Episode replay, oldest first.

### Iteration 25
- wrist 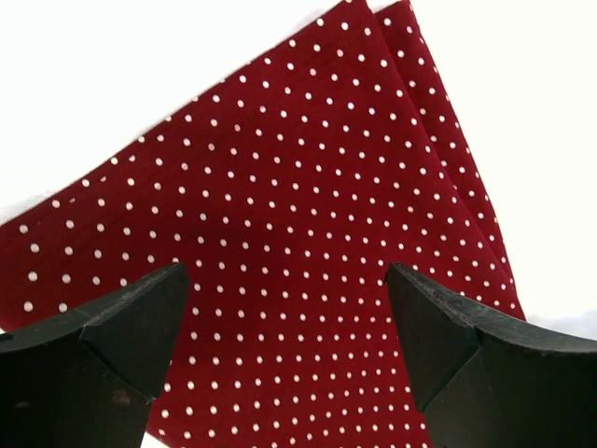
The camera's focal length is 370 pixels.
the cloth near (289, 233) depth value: 195 mm
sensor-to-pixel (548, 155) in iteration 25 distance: 273 mm
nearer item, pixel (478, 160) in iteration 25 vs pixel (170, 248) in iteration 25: pixel (170, 248) in iteration 25

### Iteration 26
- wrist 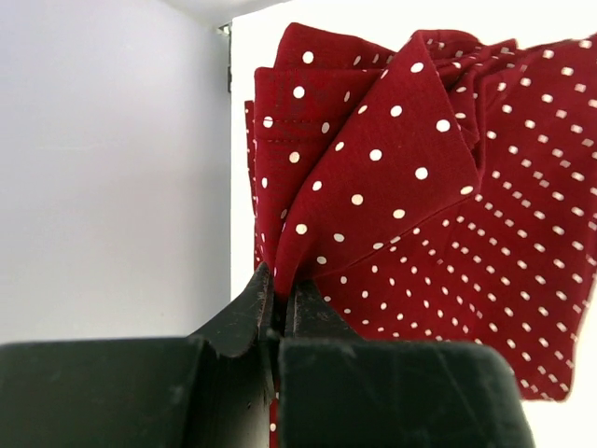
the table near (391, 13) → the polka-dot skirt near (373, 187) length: 244 mm
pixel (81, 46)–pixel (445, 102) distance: 315 mm
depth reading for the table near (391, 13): 292 mm
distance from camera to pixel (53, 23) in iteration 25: 161 mm
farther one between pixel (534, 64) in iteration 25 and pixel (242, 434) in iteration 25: pixel (534, 64) in iteration 25
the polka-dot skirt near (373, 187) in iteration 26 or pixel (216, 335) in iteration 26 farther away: the polka-dot skirt near (373, 187) in iteration 26
